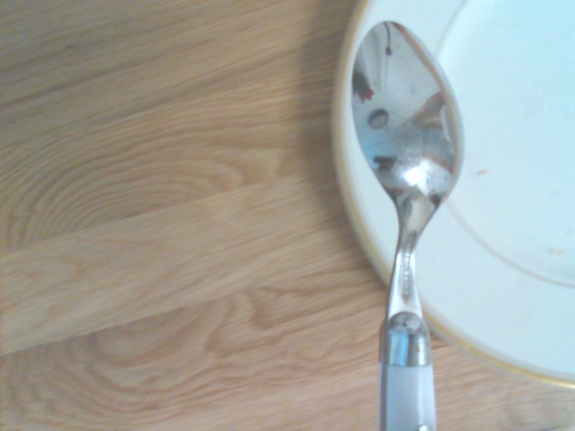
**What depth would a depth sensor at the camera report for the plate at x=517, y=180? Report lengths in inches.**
10.5 inches.

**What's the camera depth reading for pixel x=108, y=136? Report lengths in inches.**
11.1 inches.

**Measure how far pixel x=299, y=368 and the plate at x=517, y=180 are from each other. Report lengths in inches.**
5.5 inches.

